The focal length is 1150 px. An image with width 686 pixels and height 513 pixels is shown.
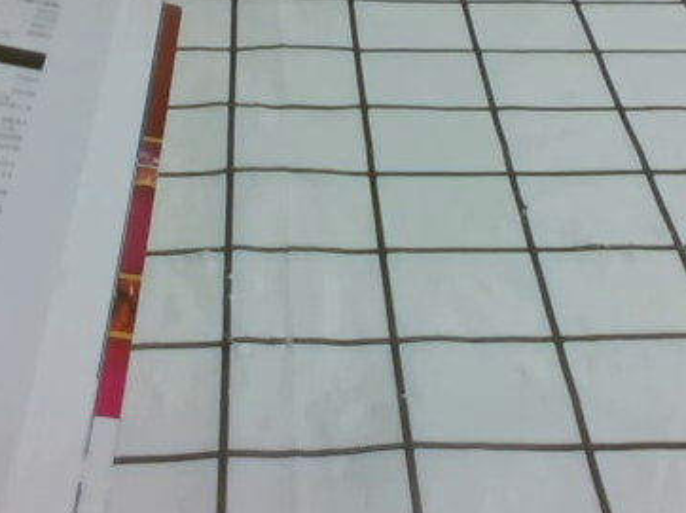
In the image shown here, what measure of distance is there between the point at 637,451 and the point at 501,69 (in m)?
0.188

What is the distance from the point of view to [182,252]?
0.358 metres

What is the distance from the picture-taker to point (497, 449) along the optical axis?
1.010 feet

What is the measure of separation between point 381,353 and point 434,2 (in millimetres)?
205

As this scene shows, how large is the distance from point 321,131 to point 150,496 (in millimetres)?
165

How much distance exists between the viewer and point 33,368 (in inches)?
12.18

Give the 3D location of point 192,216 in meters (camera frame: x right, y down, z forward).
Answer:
(-0.049, -0.013, 0.372)

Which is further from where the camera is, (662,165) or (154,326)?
(662,165)

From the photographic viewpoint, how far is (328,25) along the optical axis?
465 mm

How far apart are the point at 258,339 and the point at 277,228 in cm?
5.1

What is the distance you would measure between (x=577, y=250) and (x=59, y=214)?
0.536 ft

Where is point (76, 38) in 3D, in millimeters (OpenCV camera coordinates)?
(-98, -81, 428)

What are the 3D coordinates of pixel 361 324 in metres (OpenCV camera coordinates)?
(0.005, 0.020, 0.339)

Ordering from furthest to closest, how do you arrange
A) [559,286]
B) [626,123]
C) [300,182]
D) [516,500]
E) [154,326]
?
1. [626,123]
2. [300,182]
3. [559,286]
4. [154,326]
5. [516,500]

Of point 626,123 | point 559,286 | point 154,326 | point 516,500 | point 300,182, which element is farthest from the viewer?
point 626,123

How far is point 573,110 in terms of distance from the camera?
43.0cm

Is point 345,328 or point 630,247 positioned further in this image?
point 630,247

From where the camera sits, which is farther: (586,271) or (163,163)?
(163,163)

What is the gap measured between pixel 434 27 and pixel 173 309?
0.191 m

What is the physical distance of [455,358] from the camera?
0.332 m

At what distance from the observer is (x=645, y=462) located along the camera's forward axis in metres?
0.308

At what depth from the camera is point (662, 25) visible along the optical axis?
1.574 feet

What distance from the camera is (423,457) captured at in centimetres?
30.5
